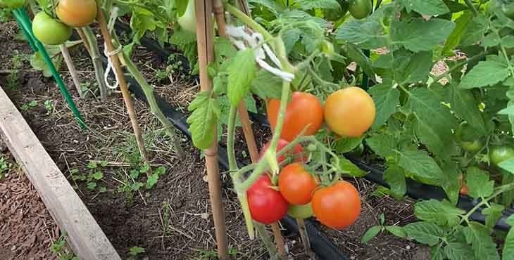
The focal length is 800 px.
Does the green plastic stake @ x=49, y=63 stretch wider than 0.02 m? (Y/N) N
So which is further, the ripening tomato @ x=297, y=115 or the plant stem @ x=96, y=61? plant stem
Not the pixel distance, the real one: how far is the ripening tomato @ x=297, y=115 from the bamboo stake @ x=122, y=87? I need it in m. Roughly is fine. Digits only. 0.5
How far is the green tomato @ x=50, y=29 located from the cluster of tomatoes @ x=296, y=173? I need it in m. Roughly is fine. Digits only. 0.5
Can the hand, opened 0.03 m, get around the bamboo stake @ x=122, y=87? (Y/N) Y
